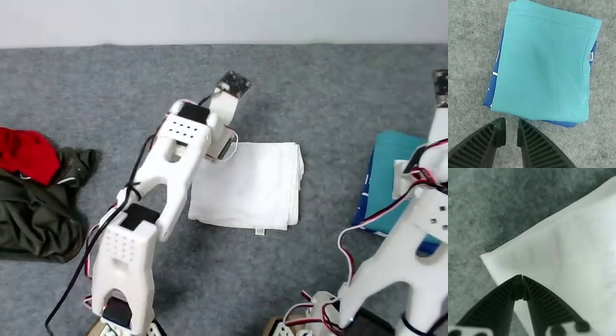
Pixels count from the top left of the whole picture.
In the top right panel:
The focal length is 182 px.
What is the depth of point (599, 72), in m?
0.334
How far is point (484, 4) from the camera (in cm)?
29.4
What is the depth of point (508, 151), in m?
0.300
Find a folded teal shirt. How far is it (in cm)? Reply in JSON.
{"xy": [545, 61], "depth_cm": 27.0}
